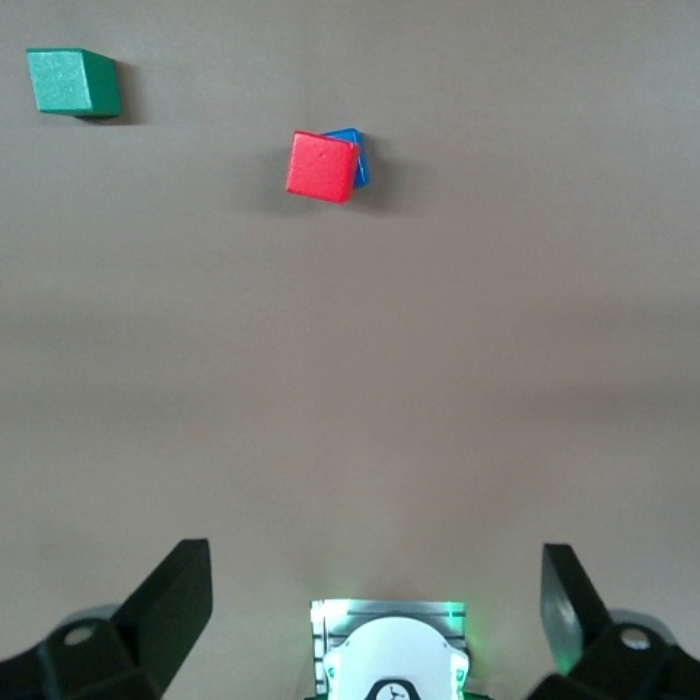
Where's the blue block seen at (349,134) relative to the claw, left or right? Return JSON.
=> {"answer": "left"}
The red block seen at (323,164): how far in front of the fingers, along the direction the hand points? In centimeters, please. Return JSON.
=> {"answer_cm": 32}
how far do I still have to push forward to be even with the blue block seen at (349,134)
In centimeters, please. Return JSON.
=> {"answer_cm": 36}
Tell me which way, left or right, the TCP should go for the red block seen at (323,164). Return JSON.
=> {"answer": "left"}
